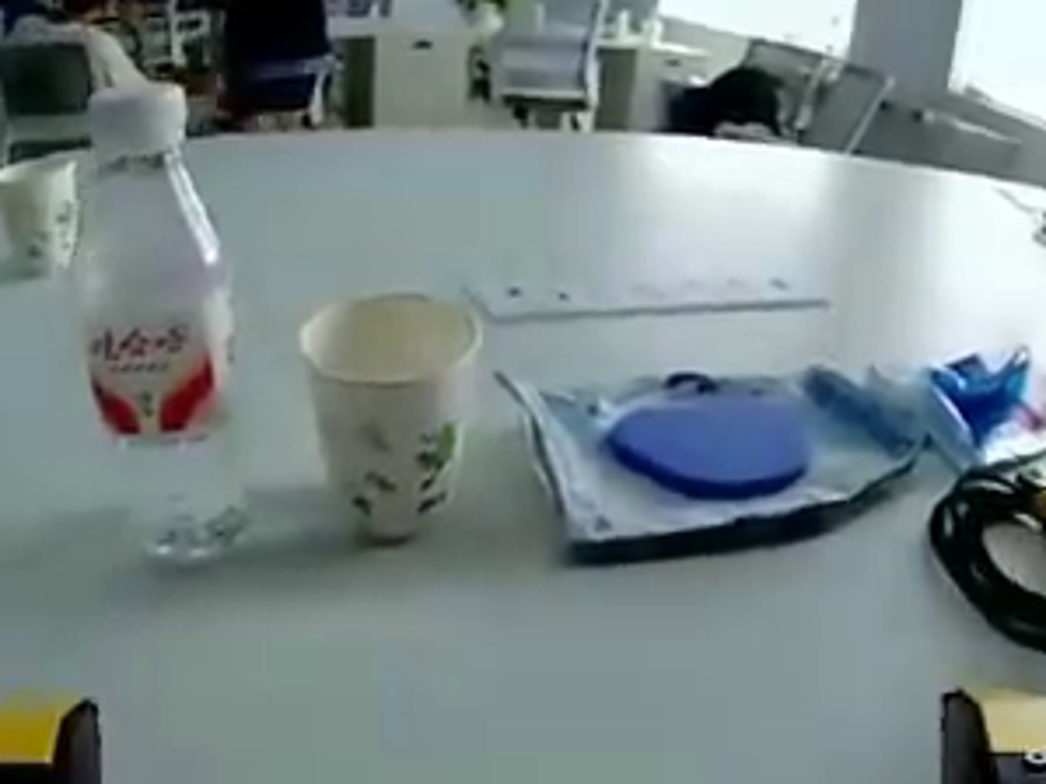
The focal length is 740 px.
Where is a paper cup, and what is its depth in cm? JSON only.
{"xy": [414, 421], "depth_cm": 26.3}
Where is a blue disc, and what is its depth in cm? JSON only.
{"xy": [718, 446], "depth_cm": 35.0}
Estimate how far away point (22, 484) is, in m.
0.297
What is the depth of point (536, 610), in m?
0.269
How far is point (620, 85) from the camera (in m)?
3.204
